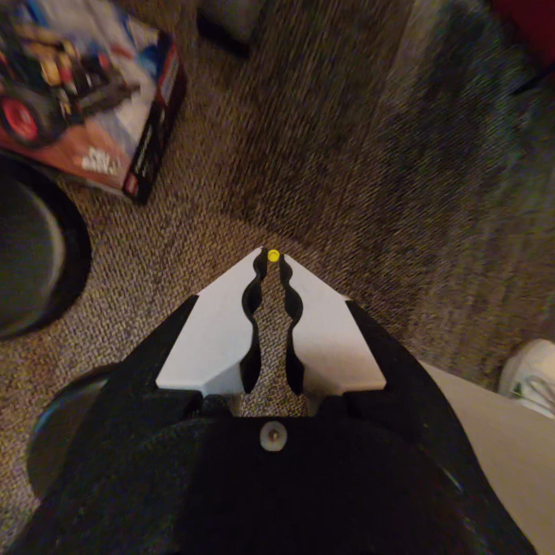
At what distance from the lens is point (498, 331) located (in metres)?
0.476

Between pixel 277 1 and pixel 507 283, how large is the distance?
0.653 meters

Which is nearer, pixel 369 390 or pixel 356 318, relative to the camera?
pixel 369 390

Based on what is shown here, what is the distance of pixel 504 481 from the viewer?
16.1 centimetres

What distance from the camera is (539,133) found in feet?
1.523

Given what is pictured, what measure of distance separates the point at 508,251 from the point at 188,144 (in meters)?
0.631

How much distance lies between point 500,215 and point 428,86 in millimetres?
282

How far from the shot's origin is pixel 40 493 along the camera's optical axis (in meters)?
0.319

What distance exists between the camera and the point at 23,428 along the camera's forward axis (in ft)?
1.103

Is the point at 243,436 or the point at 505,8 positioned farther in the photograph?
the point at 505,8

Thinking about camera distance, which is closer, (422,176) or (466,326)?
(422,176)

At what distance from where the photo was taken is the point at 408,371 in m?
0.068

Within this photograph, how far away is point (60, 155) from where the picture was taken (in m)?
0.261

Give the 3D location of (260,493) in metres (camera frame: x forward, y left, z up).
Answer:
(0.042, 0.003, -0.039)

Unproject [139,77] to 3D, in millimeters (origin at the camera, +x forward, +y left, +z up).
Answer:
(270, 160, 232)

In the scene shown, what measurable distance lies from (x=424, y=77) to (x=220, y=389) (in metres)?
0.591

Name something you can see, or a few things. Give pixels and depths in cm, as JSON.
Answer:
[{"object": "white shoe", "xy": [531, 375], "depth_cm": 44.4}, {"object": "lego box", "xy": [90, 102], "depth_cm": 26.3}, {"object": "carpet", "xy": [345, 186], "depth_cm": 40.3}]

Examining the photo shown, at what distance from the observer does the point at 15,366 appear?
1.083ft
